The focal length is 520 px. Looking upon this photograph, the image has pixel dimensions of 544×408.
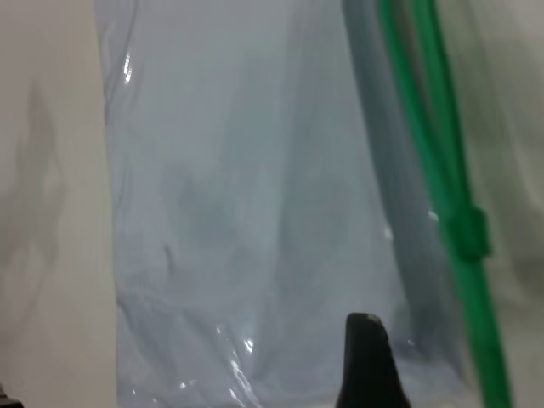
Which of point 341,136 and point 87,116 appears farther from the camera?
point 87,116

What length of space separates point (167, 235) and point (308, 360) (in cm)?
11.4

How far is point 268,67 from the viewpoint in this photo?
0.720 ft

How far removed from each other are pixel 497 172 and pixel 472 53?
1.42 inches

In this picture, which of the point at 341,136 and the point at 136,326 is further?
the point at 136,326

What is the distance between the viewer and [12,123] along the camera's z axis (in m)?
0.50

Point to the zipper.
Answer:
(433, 144)

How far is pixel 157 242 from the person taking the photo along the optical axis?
0.937ft

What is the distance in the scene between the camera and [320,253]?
0.19 meters

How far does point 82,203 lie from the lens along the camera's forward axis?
0.37 metres

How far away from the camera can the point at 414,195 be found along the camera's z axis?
0.16 metres

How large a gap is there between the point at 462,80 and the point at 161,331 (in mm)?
199

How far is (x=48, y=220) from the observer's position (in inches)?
16.44

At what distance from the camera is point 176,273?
0.27 m

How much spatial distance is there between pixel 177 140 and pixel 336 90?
11.1cm

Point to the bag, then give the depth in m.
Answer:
[256, 213], 0.222 m

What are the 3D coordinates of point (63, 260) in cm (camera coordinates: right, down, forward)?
(-15.3, 3.9, 39.1)

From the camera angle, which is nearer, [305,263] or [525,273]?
[525,273]

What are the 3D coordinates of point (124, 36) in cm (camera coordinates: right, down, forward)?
(-8.9, -10.7, 32.6)
